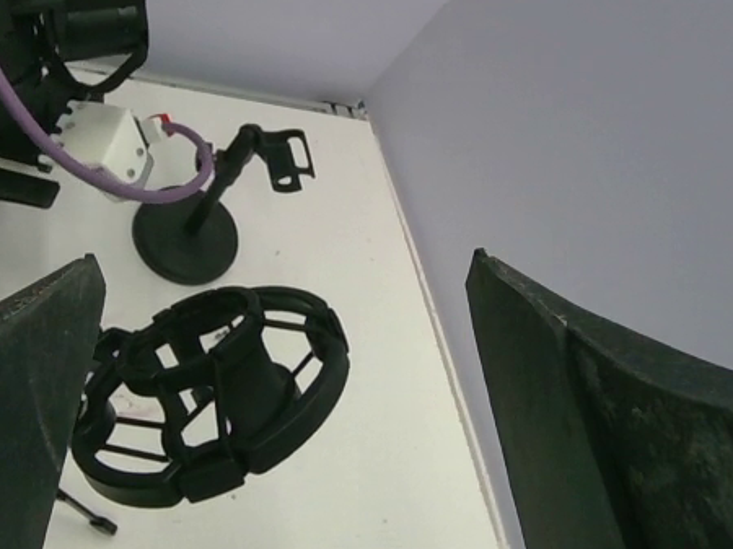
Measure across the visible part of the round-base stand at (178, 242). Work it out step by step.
Physical size ≈ 10.9 cm
Edge pixels: (139, 251), (236, 231)
Size in pixels = √((236 - 139)² + (251 - 231)²) = 99 px
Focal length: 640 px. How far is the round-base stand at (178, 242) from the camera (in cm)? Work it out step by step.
Distance from the camera = focal length · physical size / size in pixels = 640 · 10.9 / 99 = 70.5 cm
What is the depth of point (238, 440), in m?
0.18
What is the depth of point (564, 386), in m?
0.10
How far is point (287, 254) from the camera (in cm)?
74.7
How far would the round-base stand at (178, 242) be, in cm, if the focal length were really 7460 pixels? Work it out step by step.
Distance from the camera = focal length · physical size / size in pixels = 7460 · 10.9 / 99 = 821.4 cm
